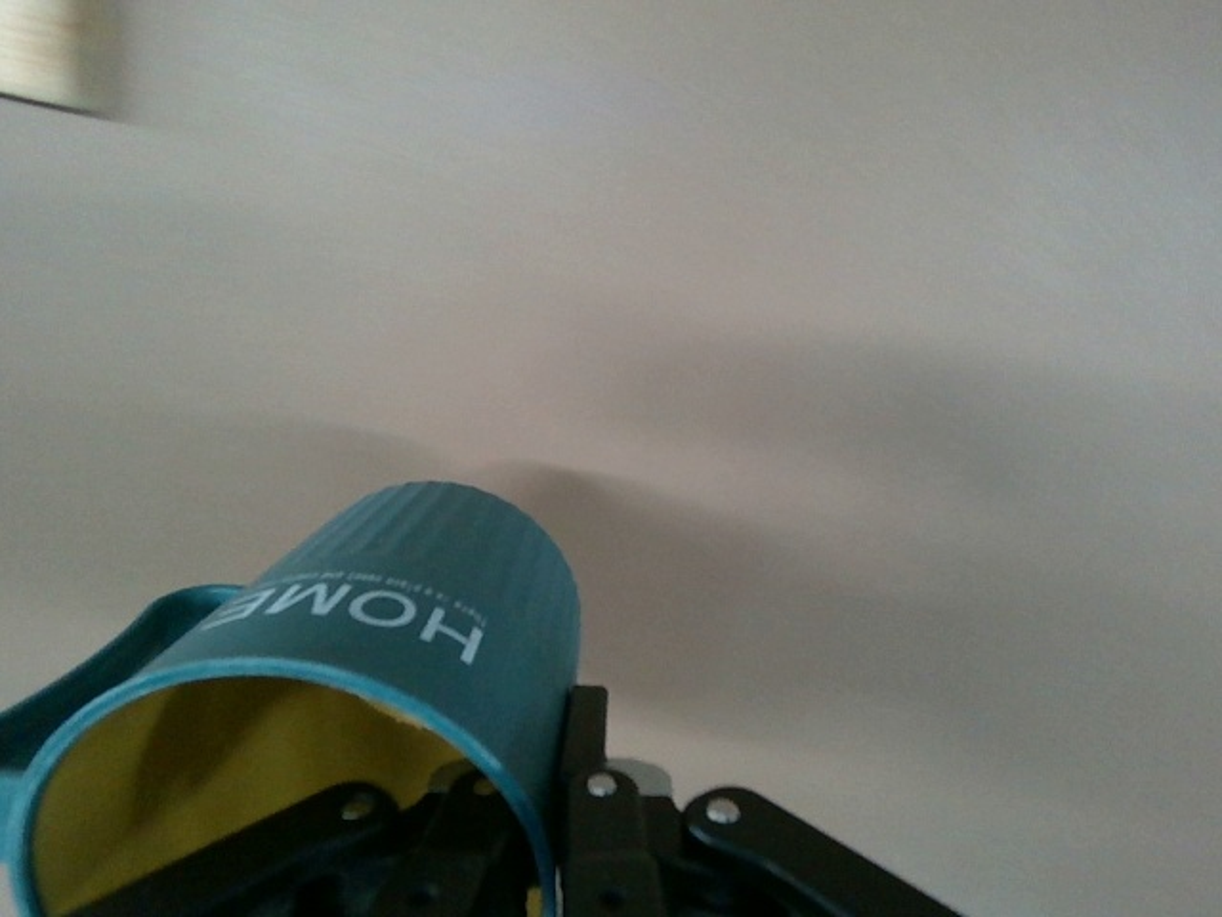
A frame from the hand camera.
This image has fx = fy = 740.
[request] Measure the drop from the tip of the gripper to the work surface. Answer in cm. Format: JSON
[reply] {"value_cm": 10.2}
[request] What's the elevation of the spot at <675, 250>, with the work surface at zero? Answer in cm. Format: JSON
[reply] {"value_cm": 0.0}
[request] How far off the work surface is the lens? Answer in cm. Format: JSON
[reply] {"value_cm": 24.1}
